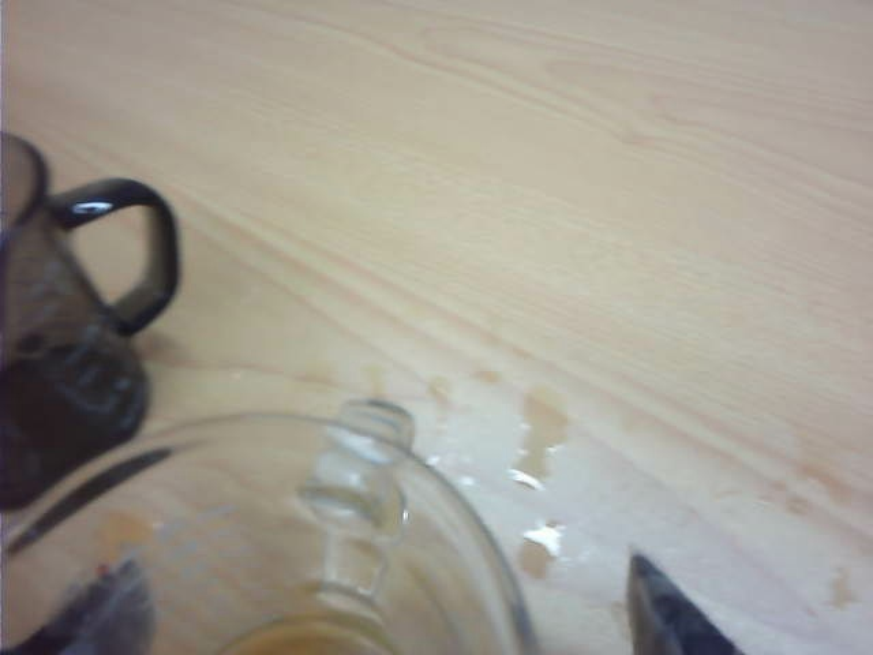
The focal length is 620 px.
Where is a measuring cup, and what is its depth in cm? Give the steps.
Position in the image: (238, 535)
Opposite edges: (17, 528), (483, 528)
Apparent span = 483 - 17 = 466 px
Physical span ~ 10.0 cm
Depth = focal length * physical span / apparent span = 620 * 10.0 / 466 = 13.3 cm
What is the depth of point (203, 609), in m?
0.123
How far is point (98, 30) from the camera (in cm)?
30.6
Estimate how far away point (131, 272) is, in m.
0.187
